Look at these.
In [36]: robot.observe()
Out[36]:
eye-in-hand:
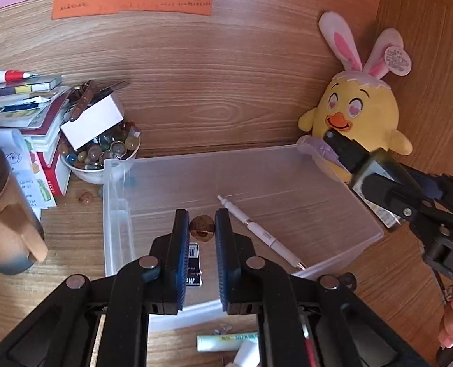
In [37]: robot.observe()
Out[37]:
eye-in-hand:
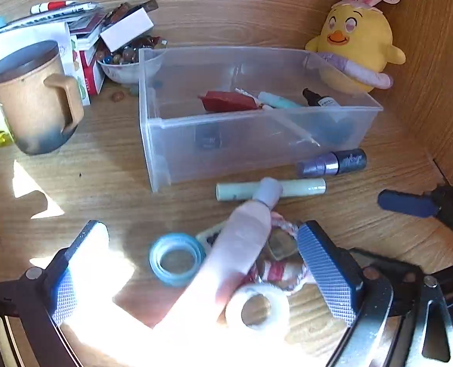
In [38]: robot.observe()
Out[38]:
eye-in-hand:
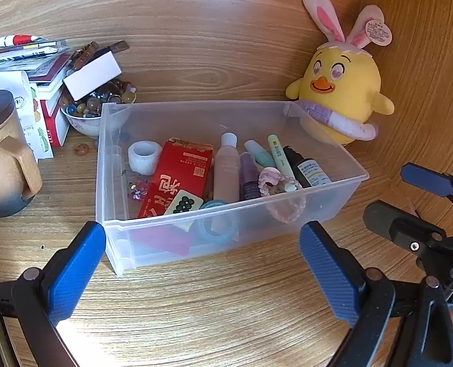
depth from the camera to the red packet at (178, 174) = 24 cm
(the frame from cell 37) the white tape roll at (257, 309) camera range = 16 cm
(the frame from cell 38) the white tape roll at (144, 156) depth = 25 cm
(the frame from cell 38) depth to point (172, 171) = 24 cm
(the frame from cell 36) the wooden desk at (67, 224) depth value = 24 cm
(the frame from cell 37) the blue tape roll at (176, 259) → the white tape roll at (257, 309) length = 7 cm
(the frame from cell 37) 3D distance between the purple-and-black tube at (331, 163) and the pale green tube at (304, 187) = 5 cm
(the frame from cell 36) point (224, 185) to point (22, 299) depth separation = 15 cm
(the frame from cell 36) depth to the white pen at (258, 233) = 27 cm
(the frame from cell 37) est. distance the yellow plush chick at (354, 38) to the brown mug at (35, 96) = 44 cm
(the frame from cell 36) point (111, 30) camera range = 23 cm
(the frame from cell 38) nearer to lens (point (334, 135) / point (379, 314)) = point (379, 314)
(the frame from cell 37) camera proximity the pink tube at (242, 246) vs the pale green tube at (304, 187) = the pink tube
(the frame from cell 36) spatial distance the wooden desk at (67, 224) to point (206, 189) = 18 cm
